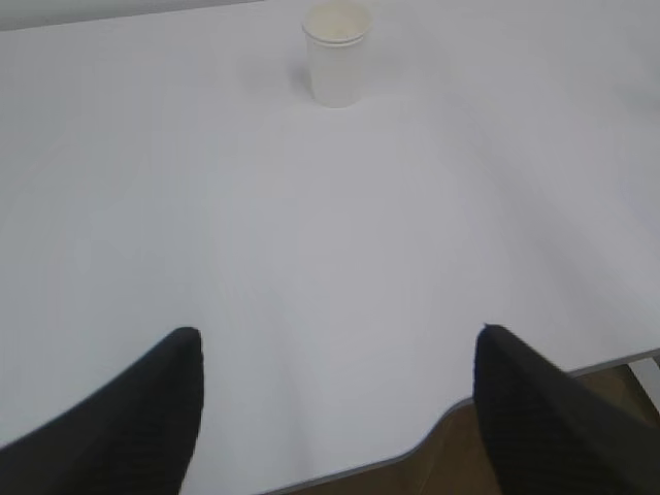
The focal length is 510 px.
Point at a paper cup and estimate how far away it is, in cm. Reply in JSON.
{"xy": [335, 26], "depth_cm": 52.3}
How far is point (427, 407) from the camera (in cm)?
34.9
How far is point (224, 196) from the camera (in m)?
0.470
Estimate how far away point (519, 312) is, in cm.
39.3
